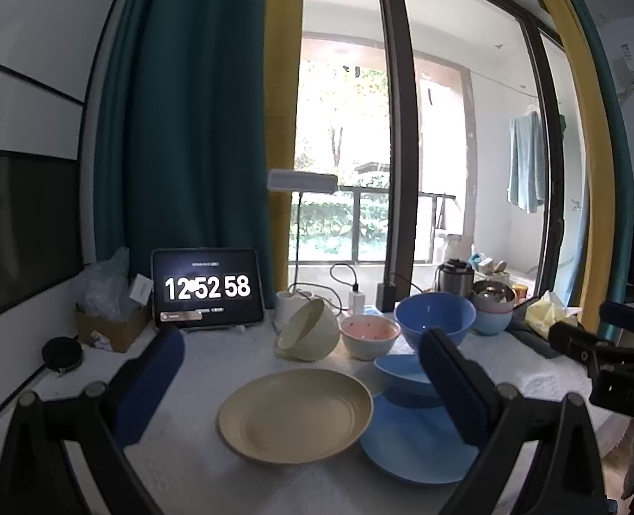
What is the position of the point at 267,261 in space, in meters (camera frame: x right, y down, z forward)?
(-0.116, 0.009, 0.656)

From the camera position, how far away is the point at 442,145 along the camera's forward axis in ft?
7.10

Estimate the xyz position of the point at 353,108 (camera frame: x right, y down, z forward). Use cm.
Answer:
(31.4, -119.6, 206.3)

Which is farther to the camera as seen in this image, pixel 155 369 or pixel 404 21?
pixel 404 21

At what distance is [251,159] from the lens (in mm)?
570

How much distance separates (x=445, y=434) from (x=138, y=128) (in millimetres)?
810

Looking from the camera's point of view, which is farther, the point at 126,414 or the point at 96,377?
the point at 96,377

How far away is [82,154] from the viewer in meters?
0.42

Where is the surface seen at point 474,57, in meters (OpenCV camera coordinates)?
(1.588, -1.927, 1.935)

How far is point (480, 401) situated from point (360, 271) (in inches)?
90.55

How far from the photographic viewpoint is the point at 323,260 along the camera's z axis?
233.6 cm

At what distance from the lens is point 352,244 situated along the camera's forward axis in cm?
233.9

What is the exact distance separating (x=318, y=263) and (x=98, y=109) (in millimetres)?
1982

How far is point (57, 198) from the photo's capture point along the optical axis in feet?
1.19

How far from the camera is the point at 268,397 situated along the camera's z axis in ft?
1.24

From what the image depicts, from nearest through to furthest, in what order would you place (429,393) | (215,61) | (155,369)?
1. (155,369)
2. (429,393)
3. (215,61)

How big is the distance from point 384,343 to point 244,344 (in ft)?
0.88

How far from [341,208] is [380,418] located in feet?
6.63

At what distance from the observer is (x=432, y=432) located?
302 millimetres

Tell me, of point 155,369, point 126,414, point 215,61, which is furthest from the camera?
point 215,61

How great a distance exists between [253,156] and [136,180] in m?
0.28

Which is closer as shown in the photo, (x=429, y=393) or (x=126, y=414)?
(x=126, y=414)

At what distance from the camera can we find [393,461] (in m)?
0.26
